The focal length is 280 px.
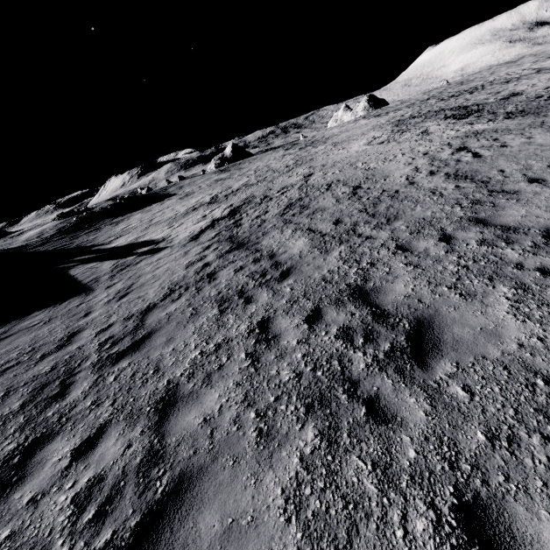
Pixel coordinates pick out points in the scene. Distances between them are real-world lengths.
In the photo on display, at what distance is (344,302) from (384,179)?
33.3ft

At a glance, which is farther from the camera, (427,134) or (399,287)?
(427,134)

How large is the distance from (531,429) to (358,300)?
316 cm

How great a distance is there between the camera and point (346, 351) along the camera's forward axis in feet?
14.7

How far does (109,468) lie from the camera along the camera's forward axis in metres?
3.68

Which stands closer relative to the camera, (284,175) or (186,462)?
(186,462)

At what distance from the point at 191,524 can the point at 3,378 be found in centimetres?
651

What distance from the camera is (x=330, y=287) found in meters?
6.46

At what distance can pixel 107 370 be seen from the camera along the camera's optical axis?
227 inches

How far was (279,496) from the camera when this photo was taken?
9.44 ft

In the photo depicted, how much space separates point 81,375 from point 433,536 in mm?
6436

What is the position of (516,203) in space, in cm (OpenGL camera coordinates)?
(638, 189, -741)

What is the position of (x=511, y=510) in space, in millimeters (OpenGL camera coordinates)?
(1970, -1962, -2354)

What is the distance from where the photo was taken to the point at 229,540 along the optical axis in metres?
2.65

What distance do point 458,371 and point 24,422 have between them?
23.1 ft

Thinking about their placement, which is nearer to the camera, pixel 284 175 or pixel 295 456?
pixel 295 456

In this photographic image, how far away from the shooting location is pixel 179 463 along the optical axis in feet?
11.4

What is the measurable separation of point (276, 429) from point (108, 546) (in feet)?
6.60

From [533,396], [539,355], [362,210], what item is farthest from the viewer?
[362,210]

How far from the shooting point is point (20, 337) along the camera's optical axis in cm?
851

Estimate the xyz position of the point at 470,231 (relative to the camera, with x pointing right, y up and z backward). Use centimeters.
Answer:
(480, 107, -688)

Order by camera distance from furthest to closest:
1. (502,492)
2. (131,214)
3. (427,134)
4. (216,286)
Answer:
(131,214) > (427,134) > (216,286) > (502,492)

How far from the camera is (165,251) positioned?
13.9 meters
